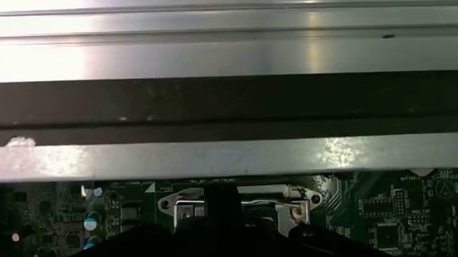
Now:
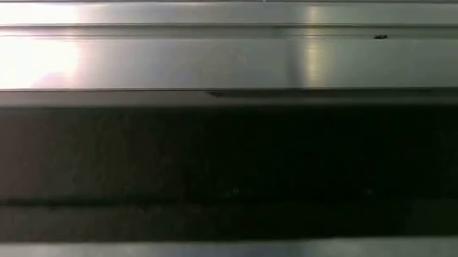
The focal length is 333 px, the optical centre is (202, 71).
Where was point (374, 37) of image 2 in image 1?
[383, 36]
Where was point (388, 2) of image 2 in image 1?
[394, 8]
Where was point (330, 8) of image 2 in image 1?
[342, 15]
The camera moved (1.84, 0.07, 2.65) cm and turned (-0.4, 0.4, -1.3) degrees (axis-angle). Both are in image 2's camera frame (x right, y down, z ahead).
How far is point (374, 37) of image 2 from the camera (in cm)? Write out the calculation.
Same point in image 1: (383, 36)
Lens distortion: small
Corrected for the turn = (383, 36) rotated by (0.4, -0.4, 1.3) degrees = (381, 38)
Disparity in x = 381 - 374 = 7 px, too small to triangulate
Estimated depth ~ 22.0 cm
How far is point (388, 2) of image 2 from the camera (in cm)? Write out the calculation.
Same point in image 1: (394, 8)
Lens distortion: small
Corrected for the turn = (394, 8) rotated by (0.4, -0.4, 1.3) degrees = (393, 10)
Disparity in y = 10 - 2 = 8 px, too small to triangulate
Estimated depth ~ 21.2 cm
